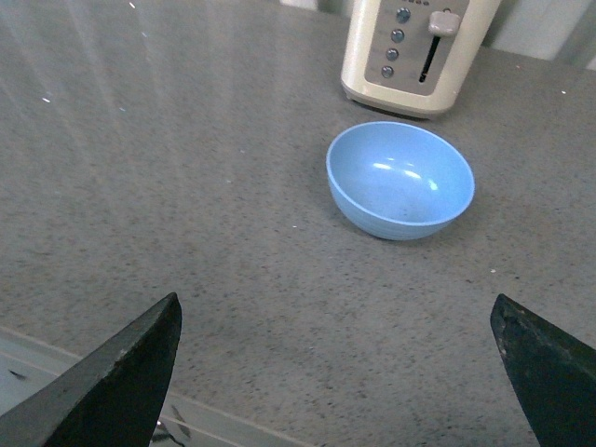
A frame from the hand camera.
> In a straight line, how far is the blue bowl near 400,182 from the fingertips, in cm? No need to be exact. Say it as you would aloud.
Thirty-one centimetres.
